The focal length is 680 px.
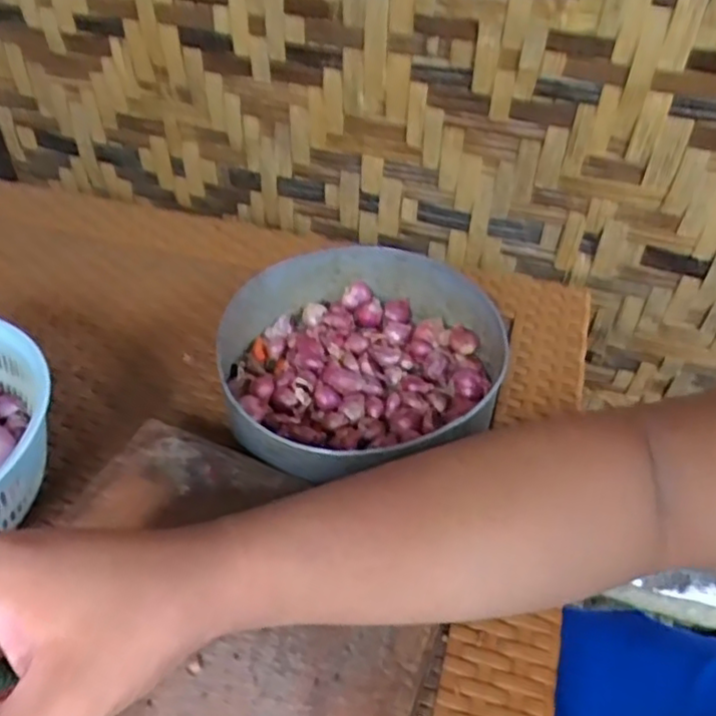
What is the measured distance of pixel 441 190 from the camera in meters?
0.741

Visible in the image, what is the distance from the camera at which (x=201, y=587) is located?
0.269 m

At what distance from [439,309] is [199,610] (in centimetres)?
34.3

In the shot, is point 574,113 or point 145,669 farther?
point 574,113

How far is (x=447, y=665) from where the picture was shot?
1.212 feet

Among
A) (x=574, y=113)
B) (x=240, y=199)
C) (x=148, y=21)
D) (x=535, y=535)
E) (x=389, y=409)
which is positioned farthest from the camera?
(x=240, y=199)

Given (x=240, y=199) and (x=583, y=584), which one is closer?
(x=583, y=584)

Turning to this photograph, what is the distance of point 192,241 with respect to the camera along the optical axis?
65.3cm

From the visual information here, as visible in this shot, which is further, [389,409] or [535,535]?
[389,409]

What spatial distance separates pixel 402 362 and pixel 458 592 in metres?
0.223

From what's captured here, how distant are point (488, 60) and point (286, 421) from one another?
40.3cm

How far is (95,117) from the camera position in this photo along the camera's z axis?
826 millimetres

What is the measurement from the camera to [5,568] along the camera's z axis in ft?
0.815

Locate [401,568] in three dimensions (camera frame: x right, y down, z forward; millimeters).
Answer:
(20, 95, 309)

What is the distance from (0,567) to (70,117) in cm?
73.1

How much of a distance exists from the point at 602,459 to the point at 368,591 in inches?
5.66

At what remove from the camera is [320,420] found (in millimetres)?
482

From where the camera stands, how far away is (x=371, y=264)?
54.3 cm

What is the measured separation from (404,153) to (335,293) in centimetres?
24.1

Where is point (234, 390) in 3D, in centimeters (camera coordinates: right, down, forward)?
(-8.8, 2.3, 48.4)

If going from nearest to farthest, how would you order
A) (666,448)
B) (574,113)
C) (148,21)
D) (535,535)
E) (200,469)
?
(535,535)
(666,448)
(200,469)
(574,113)
(148,21)

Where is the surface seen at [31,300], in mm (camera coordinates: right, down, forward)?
(-283, -50, 592)

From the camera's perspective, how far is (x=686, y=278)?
2.289ft
